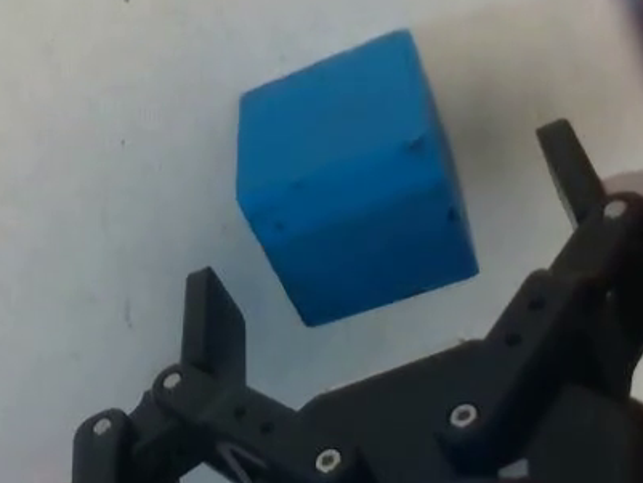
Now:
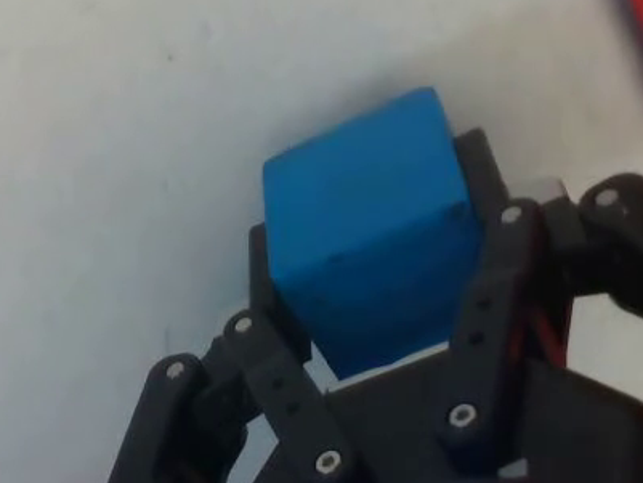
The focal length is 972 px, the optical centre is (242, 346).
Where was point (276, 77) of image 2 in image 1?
[244, 24]
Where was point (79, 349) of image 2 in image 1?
[36, 324]
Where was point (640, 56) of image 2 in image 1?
[634, 3]
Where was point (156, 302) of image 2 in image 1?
[117, 273]
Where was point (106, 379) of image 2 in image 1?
[65, 357]
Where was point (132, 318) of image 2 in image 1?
[92, 291]
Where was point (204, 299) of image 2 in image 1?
[169, 269]
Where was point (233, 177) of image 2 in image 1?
[198, 135]
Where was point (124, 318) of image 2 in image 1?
[83, 291]
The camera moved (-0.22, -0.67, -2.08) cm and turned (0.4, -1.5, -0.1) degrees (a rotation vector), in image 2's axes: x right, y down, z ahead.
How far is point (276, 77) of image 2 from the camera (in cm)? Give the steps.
Match in image 1: (244, 24)
Lens distortion: small
With the camera's turn undone = (244, 24) rotated by (-0.4, 1.5, 0.1) degrees = (270, 31)
Parallax in y = 31 - 77 = -46 px
Pixels from centre = 31 - 346 = -315 px
Depth = (focal length * move down - pixels from centre * move ahead) / parallax = (972 * (-0.67) - (-315) * (-2.08)) / (-46) = (-651.24 - 655.2) / (-46) = -1306.44 / (-46) = 28.4 cm
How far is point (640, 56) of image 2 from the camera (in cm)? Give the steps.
Match in image 1: (634, 3)
Lens distortion: small
With the camera's turn undone = (634, 3) rotated by (-0.4, 1.5, 0.1) degrees = (664, 8)
Parallax in y = 8 - 56 = -48 px
Pixels from centre = 8 - 346 = -338 px
Depth = (focal length * move down - pixels from centre * move ahead) / parallax = (972 * (-0.67) - (-338) * (-2.08)) / (-48) = (-651.24 - 703.04) / (-48) = -1354.28 / (-48) = 28.2 cm
